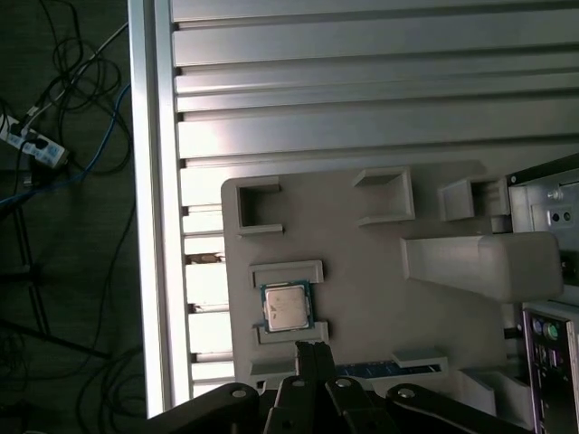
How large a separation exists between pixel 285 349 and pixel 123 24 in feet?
4.18

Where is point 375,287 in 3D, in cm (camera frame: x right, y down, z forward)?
(6.9, 5.3, 28.7)

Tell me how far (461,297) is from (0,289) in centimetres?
133.9

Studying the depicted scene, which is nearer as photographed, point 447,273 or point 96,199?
point 447,273

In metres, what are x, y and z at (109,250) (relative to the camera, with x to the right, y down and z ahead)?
(-0.572, 0.089, 1.131)

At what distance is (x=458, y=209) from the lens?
26.8 centimetres

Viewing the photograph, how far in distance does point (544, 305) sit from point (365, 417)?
0.810 feet

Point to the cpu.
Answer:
(287, 306)

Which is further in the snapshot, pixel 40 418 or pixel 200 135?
pixel 40 418

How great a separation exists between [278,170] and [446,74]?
6.58 inches

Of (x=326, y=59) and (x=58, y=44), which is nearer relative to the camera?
(x=326, y=59)

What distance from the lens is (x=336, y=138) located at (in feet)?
0.99

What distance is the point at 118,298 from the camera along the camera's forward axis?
1.12 meters

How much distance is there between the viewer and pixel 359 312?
0.937ft

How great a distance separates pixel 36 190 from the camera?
1.06 meters

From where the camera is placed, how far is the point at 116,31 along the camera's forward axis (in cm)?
116.0

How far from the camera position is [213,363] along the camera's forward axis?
29.0cm

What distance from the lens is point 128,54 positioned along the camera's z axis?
3.785ft
